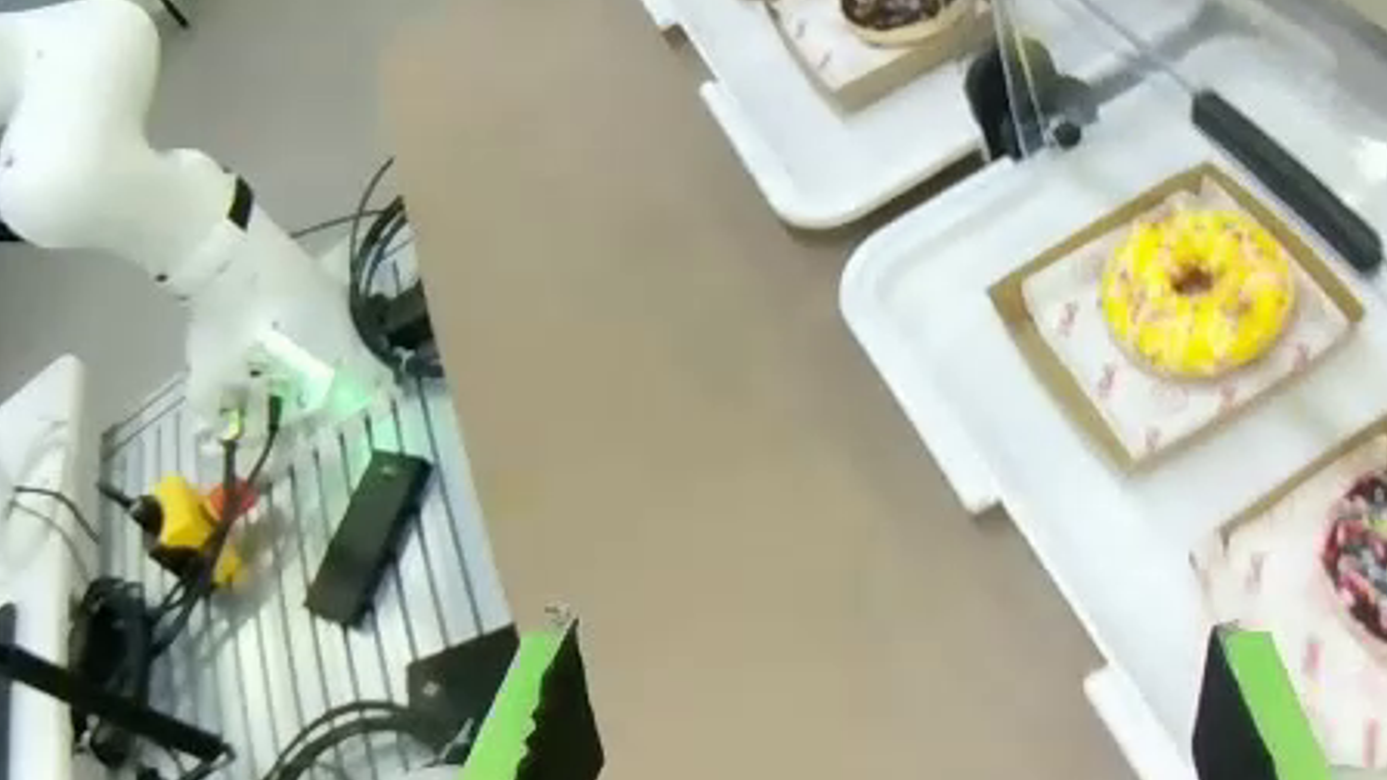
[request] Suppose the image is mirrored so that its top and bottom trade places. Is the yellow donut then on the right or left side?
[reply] Right.
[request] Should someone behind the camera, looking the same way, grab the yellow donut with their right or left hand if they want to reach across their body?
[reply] Left.
